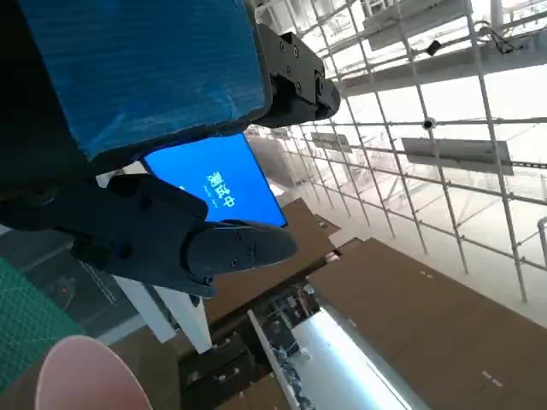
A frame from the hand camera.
If I drew a straight line from pixel column 93, row 329 to pixel column 506, row 190, how long would it be?
A. 0.37 m B. 3.21 m C. 0.76 m D. 1.56 m
B
If I drew a straight line from pixel column 501, row 218 to pixel column 492, row 258, how long would it be?
A. 0.37 m B. 0.21 m C. 0.12 m
A
If I drew a straight line from pixel column 226, row 182 to pixel column 309, row 264, how long would it be?
A. 1.33 m B. 2.38 m
B
Tell me the distance between the camera and pixel column 506, row 190.
A. 2.88 m B. 4.04 m
A
Does pixel column 93, row 329 appear closer to the camera than pixel column 501, row 218 in this picture?
A. Yes B. No
A
What is the distance between the camera and pixel column 226, row 182?
A. 1.63 m B. 1.05 m
B
